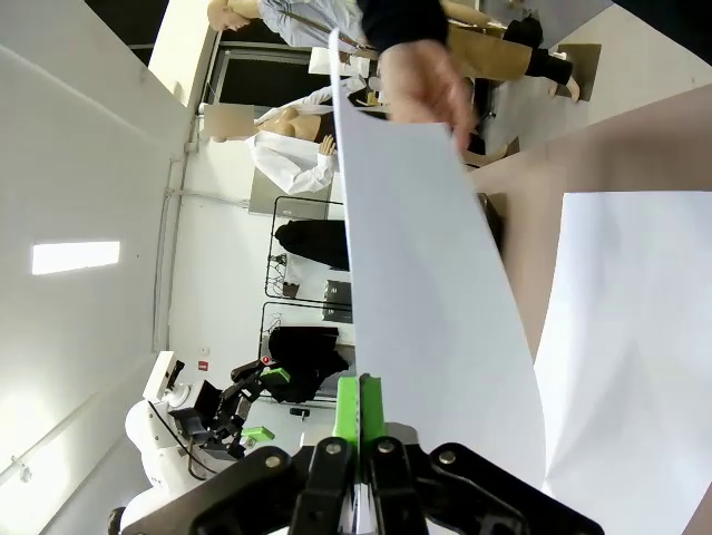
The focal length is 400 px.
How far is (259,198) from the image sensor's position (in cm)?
432.7

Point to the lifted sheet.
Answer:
(433, 290)

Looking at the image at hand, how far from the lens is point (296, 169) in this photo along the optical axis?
2.001 meters

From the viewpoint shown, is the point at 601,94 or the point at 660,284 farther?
the point at 601,94

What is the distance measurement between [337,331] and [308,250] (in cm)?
96.3

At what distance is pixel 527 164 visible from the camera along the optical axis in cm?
39.4

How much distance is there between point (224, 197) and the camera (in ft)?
14.159

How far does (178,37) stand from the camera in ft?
12.477

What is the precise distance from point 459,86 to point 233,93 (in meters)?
4.768

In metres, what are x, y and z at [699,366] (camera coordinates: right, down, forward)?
(0.188, 0.052, 0.158)

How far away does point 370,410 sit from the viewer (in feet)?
0.394

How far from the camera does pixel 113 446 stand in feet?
9.639

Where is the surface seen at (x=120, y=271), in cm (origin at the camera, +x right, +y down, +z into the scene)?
(-205.8, 2.1, 312.4)

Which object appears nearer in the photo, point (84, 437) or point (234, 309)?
point (84, 437)

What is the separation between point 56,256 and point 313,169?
1784mm

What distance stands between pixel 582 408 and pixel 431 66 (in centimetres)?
28.8

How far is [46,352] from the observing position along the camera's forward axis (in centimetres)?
203.2

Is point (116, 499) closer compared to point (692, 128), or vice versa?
point (692, 128)
